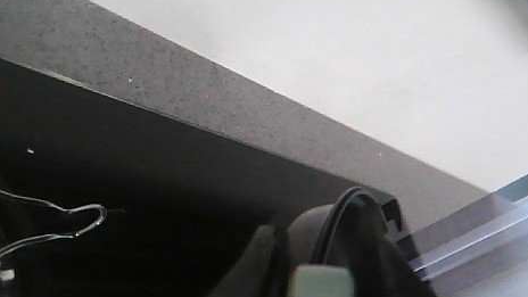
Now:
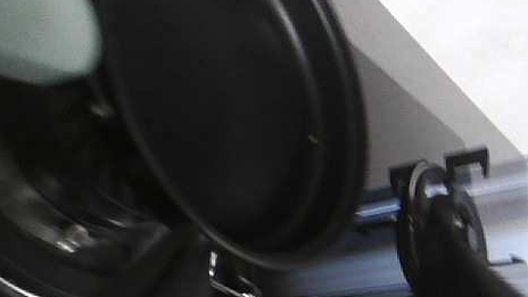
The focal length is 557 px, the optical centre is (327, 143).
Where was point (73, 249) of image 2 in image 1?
out of view
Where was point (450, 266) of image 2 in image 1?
on the gripper
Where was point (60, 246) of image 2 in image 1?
out of view
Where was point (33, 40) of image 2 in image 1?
out of view
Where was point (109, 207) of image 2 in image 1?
out of view
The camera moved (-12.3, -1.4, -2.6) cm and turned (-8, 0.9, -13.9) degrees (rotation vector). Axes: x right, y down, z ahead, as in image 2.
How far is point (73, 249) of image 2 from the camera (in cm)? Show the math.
In image 1: out of view, so can't triangulate
Depth ≈ 21.7 cm
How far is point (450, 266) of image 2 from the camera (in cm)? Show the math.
In image 1: it moves with the camera, so can't triangulate
Depth ≈ 10.5 cm
